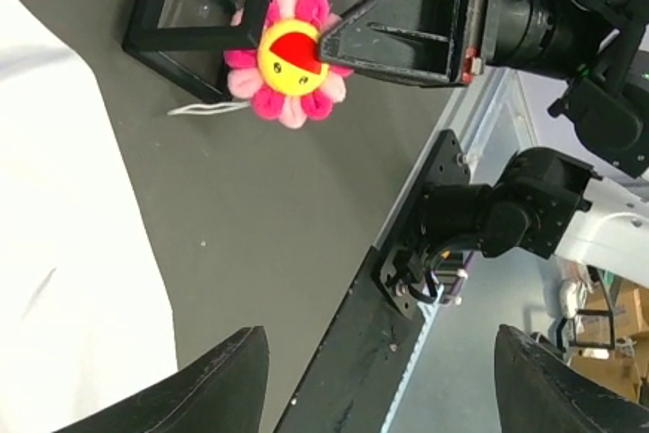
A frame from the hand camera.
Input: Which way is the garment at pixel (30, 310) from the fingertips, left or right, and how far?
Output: Left: 153 millimeters.
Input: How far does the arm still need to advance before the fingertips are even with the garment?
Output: 66 millimeters.
